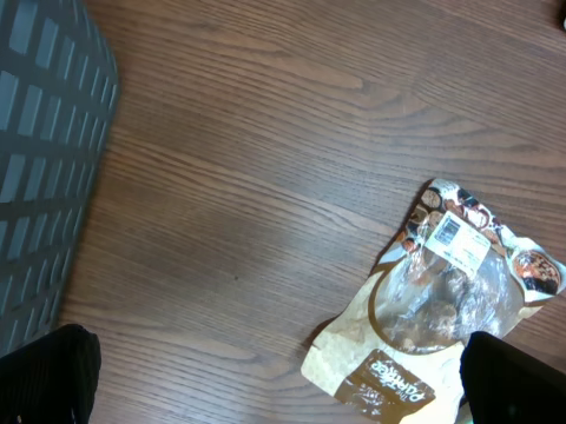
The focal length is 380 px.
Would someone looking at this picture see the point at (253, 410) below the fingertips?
yes
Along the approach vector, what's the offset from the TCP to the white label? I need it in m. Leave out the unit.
0.230
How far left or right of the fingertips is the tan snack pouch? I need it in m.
right 0.171
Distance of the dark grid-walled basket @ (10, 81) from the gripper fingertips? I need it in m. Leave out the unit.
0.180
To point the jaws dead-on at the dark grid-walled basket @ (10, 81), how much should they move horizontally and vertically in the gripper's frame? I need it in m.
left 0.127 and up 0.049
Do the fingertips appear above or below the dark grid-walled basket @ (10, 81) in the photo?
below
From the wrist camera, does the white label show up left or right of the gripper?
right
